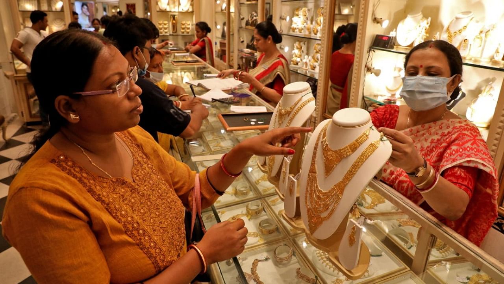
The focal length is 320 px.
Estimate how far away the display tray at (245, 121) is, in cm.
180.3
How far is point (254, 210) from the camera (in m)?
1.18
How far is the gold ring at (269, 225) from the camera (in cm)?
108.4
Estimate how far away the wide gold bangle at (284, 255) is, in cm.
97.6
